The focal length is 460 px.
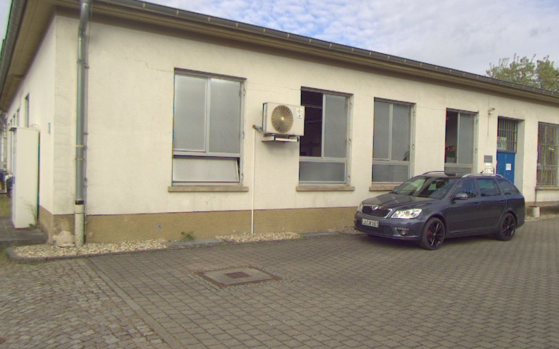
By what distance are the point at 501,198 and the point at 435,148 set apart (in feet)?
11.0

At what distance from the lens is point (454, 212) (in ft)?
30.6

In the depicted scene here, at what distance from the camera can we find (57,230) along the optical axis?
7.85 metres

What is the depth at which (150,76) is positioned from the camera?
8.65 meters

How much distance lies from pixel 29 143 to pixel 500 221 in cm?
1048

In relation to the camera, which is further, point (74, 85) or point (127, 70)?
point (127, 70)

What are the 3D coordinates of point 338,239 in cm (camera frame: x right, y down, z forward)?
(119, 127, 920)

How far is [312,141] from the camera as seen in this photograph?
1762cm

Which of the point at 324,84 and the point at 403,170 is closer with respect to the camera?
the point at 324,84

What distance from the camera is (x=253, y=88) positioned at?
9911mm

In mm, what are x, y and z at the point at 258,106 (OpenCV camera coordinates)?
(-458, -1434, 9976)

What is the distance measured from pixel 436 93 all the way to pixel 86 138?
967 centimetres

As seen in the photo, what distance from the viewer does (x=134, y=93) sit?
8488mm

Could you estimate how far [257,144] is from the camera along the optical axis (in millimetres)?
9972

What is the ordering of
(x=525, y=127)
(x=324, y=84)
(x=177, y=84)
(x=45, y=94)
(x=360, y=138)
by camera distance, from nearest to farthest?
1. (x=45, y=94)
2. (x=177, y=84)
3. (x=324, y=84)
4. (x=360, y=138)
5. (x=525, y=127)

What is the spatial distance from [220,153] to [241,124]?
747mm

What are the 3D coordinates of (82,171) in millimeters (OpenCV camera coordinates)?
(-3485, -41, 8070)

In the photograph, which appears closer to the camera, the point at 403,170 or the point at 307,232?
the point at 307,232

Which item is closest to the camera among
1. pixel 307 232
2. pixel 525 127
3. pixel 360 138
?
pixel 307 232

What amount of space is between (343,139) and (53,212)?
22.3ft

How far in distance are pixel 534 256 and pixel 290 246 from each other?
441 centimetres

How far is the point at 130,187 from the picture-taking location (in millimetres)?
8535

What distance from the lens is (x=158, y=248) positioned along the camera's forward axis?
7837 millimetres
